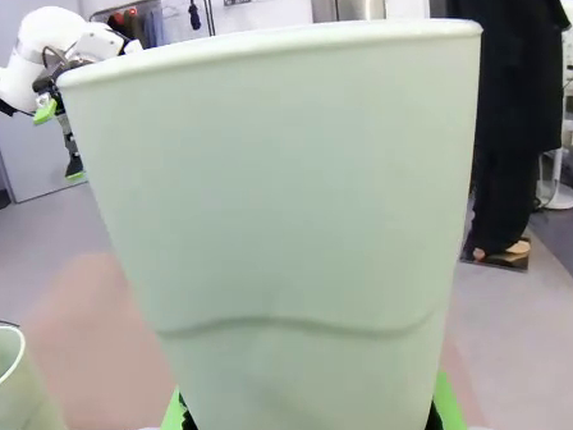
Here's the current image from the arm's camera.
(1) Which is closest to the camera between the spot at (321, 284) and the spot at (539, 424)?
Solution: The spot at (321, 284)
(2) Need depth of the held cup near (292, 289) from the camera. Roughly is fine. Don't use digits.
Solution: Sixty-nine millimetres
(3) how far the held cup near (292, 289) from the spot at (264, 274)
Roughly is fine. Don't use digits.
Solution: Five millimetres
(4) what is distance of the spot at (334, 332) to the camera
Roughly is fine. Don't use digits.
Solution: Seventy-three millimetres
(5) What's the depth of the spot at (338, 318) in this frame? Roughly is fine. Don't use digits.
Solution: Seventy-two millimetres
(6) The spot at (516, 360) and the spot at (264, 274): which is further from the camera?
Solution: The spot at (516, 360)
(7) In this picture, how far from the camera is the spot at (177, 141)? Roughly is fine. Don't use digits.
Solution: Fifty-eight millimetres
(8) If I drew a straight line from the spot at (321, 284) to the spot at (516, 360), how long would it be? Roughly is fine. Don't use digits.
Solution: One thousand six hundred seventy-five millimetres
